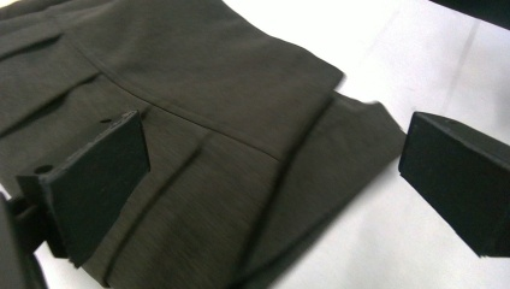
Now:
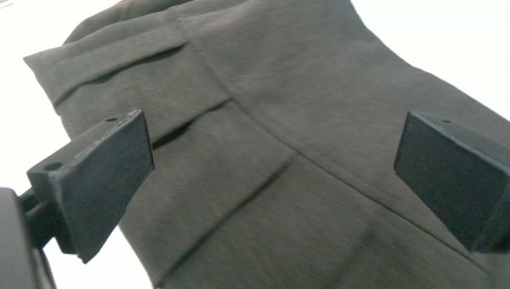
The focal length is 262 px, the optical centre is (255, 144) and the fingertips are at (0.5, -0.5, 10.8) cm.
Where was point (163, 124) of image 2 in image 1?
[39, 98]
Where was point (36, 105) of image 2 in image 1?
out of view
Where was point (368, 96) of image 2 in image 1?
[224, 61]
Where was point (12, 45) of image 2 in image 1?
out of view
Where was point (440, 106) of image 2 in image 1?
[281, 61]
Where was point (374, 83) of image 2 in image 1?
[231, 51]
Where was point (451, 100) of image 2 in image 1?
[289, 55]
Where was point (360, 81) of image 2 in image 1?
[218, 50]
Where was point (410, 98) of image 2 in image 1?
[257, 58]
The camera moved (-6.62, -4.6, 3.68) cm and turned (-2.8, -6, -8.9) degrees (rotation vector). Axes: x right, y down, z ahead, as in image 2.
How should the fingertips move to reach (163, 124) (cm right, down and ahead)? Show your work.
In image 1: (39, 98)
Lens distortion: small
Corrected for the turn = (39, 98) rotated by (2.8, 6, 8.9) degrees = (89, 60)
Shift in x = 89 - 163 = -74 px
Pixels from centre = 89 - 255 = -166 px
Depth = (focal length * move right - pixels from centre * move ahead) / shift = (262 * (-6.62) - (-166) * 3.68) / (-74) = (-1734.44 - (-610.88)) / (-74) = -1123.56 / (-74) = 15.2 cm
Right of the camera = (x - centre x) * depth / focal length = (163 - 255) * 15.2 / 262 = -5.3 cm
Down from the camera = (y - centre y) * depth / focal length = (124 - 144) * 15.2 / 262 = -1.2 cm
From the fingertips = (right, down, depth) - fingertips = (-5.3, -1.2, 15.2) - (0.5, -0.5, 10.8) = (-5.8, -0.7, 4.4) cm
Between the fingers? no
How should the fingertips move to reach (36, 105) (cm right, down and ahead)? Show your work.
In image 1: out of view, so can't triangulate
Depth ≈ 18.5 cm
Right of the camera = (x - centre x) * depth / focal length = (36 - 255) * 18.5 / 262 = -15.5 cm
Down from the camera = (y - centre y) * depth / focal length = (105 - 144) * 18.5 / 262 = -2.8 cm
From the fingertips = (right, down, depth) - fingertips = (-15.5, -2.8, 18.5) - (0.5, -0.5, 10.8) = (-16.0, -2.3, 7.7) cm
Between the fingers? no
